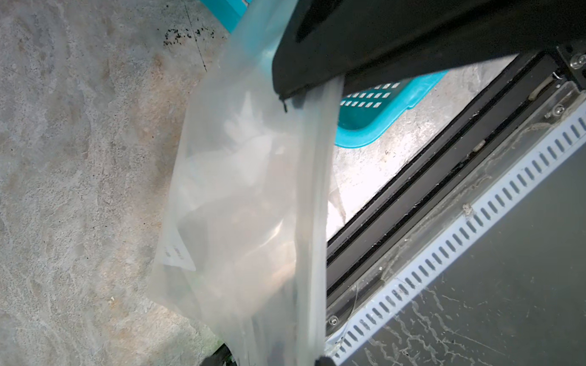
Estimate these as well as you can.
**please estimate depth for the spot at (x=537, y=358)
Answer in cm. Roughly is fine. Just the number.**
42

**the spot at (x=124, y=11) or the spot at (x=433, y=1) nearer to camera**
spot at (x=433, y=1)

**please estimate depth for the spot at (x=414, y=254)
Answer in cm. Roughly is fine. Just the number.**
38

**Tell me the distance between the spot at (x=124, y=11) and the spot at (x=518, y=129). Answer in cm. Roughly is fine. Just the number.**
47

